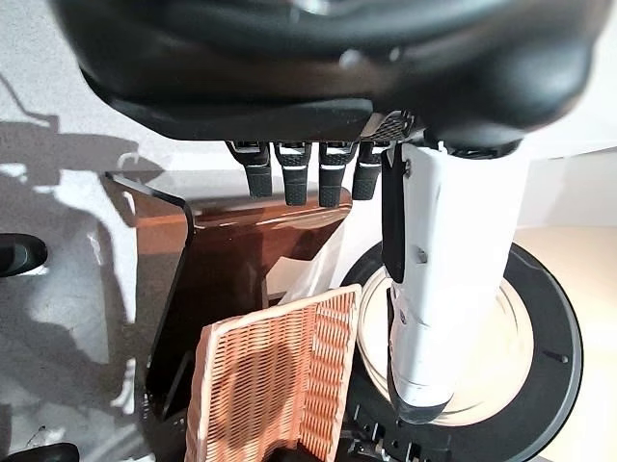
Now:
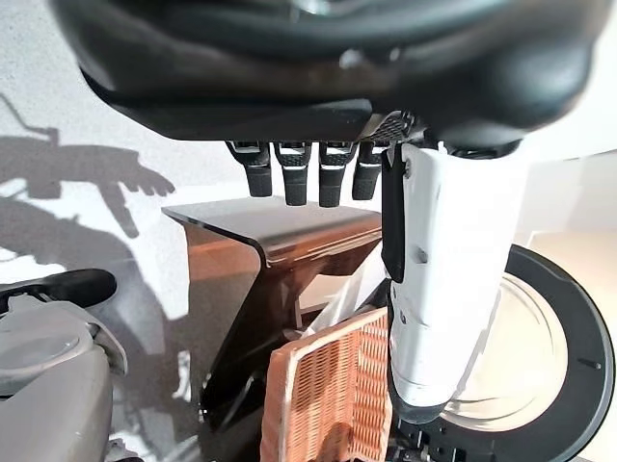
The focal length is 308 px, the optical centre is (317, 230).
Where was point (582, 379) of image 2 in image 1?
[547, 372]
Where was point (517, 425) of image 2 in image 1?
[476, 420]
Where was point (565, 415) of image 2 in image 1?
[527, 410]
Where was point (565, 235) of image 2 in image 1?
[543, 230]
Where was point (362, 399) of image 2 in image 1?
[314, 387]
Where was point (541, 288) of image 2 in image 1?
[511, 277]
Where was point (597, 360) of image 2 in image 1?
[564, 353]
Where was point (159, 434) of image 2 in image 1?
[96, 419]
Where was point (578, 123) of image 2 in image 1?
[565, 121]
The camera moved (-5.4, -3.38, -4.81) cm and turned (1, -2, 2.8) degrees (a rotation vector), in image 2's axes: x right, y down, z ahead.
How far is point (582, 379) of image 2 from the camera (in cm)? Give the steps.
Match in image 1: (547, 372)
Lens distortion: small
With the camera's turn undone = (547, 372) rotated by (-1, 2, -2.8) degrees = (573, 371)
Shift in x = 573 - 582 = -9 px, too small to triangulate
Depth by eye ≈ 46.7 cm
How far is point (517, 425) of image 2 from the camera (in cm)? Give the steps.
Match in image 1: (476, 420)
Lens distortion: small
With the camera's turn undone = (476, 420) rotated by (-1, 2, -2.8) degrees = (501, 423)
Shift in x = 501 - 517 = -16 px
Pixels from centre = 501 - 317 = 184 px
Depth = (focal length * move right - pixels from centre * move ahead) / shift = (308 * (-5.4) - 184 * (-4.81)) / (-16) = (-1663.2 - (-885.04)) / (-16) = -778.16 / (-16) = 48.6 cm
